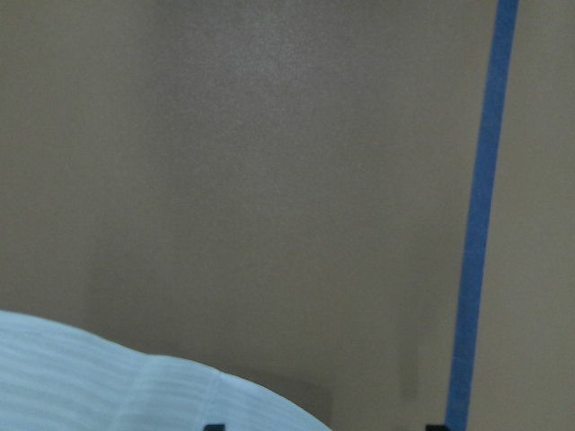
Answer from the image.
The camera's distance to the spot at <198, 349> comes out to 16 cm.
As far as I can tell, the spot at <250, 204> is 16 cm from the camera.
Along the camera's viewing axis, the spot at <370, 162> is 17 cm out.
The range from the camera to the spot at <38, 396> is 15 cm.
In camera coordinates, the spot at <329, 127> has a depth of 17 cm.
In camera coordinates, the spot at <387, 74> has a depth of 18 cm.
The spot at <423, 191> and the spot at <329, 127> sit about 5 cm from each other.
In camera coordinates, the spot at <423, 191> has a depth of 18 cm.
